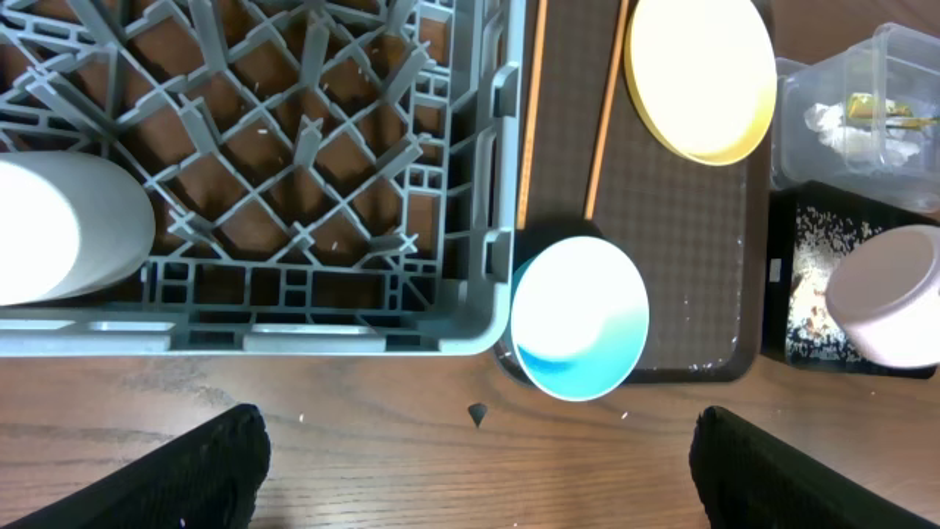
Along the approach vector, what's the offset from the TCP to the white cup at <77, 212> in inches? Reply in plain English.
4.4 inches forward.
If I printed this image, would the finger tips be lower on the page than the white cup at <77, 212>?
Yes.
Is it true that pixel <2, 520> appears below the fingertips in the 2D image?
Yes.
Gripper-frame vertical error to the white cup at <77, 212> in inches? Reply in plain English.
Go 0.3 inches up.
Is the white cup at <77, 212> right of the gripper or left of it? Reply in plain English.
Hmm, left.
